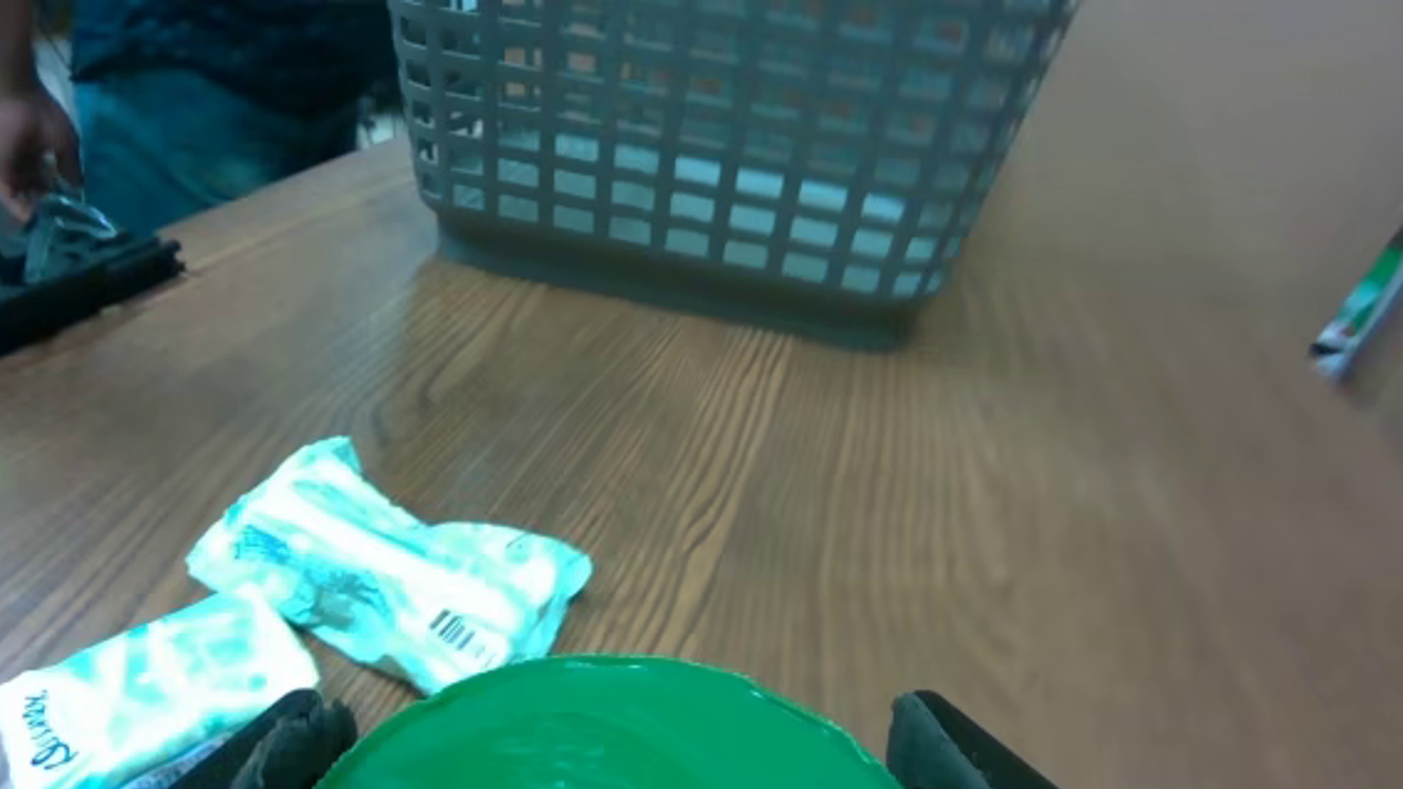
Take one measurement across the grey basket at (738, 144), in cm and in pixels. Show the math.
Actual size ≈ 34.6 cm
Opposite edges: (416, 166), (998, 166)
Size in the image = 998 - 416 = 582 px
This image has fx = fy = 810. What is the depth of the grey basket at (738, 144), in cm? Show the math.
Distance from the camera = focal length * actual size / size in the image = 810 * 34.6 / 582 = 48.2 cm
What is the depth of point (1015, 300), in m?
0.629
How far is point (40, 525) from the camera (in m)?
0.307
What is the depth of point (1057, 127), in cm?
70.8
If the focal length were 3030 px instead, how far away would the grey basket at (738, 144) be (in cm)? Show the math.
Distance from the camera = focal length * actual size / size in the image = 3030 * 34.6 / 582 = 180.1 cm
